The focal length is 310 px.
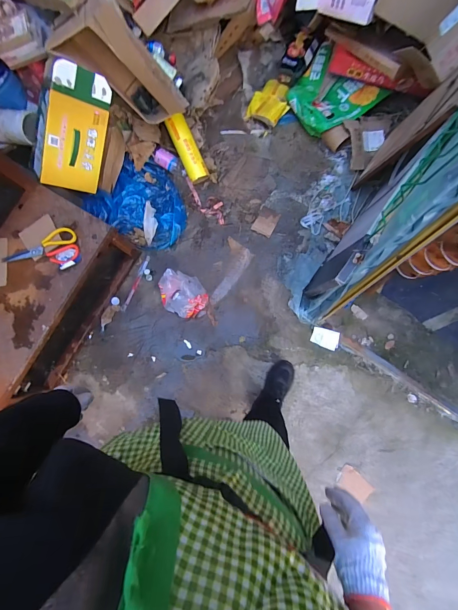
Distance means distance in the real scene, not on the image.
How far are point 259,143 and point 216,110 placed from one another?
10.00 inches

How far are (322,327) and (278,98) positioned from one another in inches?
39.62

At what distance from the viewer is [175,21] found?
1.214 metres

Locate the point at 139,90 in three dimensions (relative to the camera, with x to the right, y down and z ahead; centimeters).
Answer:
(-33.8, -80.6, 118.0)

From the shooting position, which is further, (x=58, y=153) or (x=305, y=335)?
(x=305, y=335)

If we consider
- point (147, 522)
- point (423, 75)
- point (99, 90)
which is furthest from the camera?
point (423, 75)

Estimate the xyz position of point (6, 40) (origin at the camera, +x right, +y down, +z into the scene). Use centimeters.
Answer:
(-74.9, -89.1, 105.5)

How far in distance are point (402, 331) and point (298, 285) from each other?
485 millimetres

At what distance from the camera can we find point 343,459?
1275mm

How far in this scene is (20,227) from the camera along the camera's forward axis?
3.528 ft

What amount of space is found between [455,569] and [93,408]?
5.209 feet

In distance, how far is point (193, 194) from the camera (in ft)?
4.579

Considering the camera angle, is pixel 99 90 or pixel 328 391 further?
pixel 328 391

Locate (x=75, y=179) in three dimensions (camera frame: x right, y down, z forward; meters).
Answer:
(-0.535, -0.441, 1.097)

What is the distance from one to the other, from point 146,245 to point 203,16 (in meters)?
0.883

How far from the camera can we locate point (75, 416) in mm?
545

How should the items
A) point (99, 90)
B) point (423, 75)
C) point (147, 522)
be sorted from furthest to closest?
point (423, 75) > point (99, 90) > point (147, 522)

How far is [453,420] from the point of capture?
1269 mm

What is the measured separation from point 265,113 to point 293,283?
745 mm

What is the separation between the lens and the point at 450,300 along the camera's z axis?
1.344m

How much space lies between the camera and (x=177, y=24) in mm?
1221

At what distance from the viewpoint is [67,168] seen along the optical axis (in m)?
1.065

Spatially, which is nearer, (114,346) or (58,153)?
(58,153)
